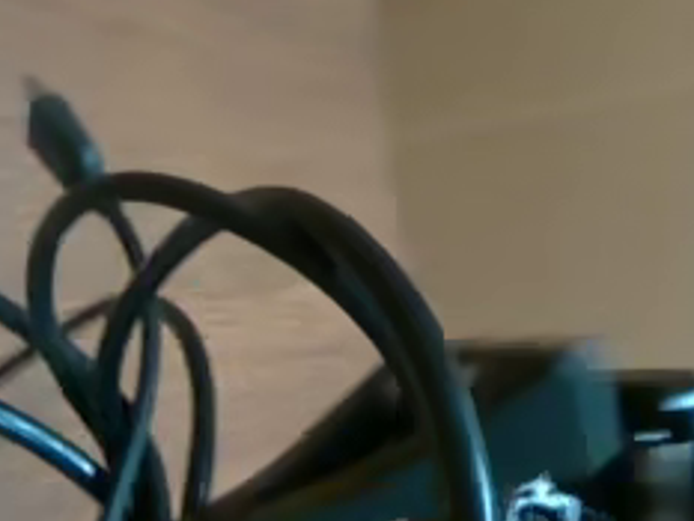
<question>Which is nearer to the camera, would you say: the spot at pixel (x=445, y=388) or the spot at pixel (x=427, y=87)?</question>
<answer>spot at pixel (x=445, y=388)</answer>
<question>From the camera, how far is the spot at pixel (x=537, y=168) (millimetres)?</question>
<answer>1003</answer>
<question>I need the actual distance from the spot at pixel (x=230, y=477) to the spot at pixel (x=537, y=61), not the on-screen one. Use millimetres.</question>
<answer>528</answer>
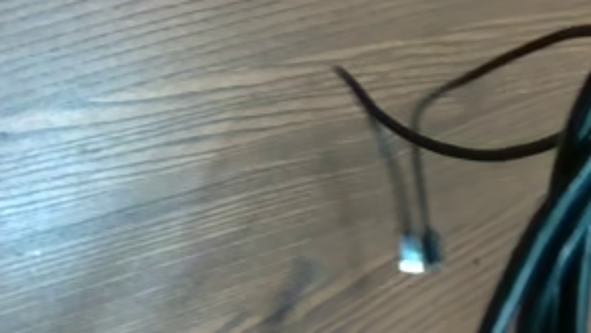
<question>Which is nearer to the camera, would you say: the spot at pixel (x=305, y=5) or the spot at pixel (x=112, y=224)?</question>
<answer>spot at pixel (x=112, y=224)</answer>
<question>From the camera, how far is the spot at pixel (x=295, y=224) (millimetres)?</question>
<answer>482</answer>
<question>I need the actual distance from the spot at pixel (x=153, y=189) to the spot at pixel (x=147, y=248), not the on-screen one. Use millimetres.</question>
<answer>39</answer>
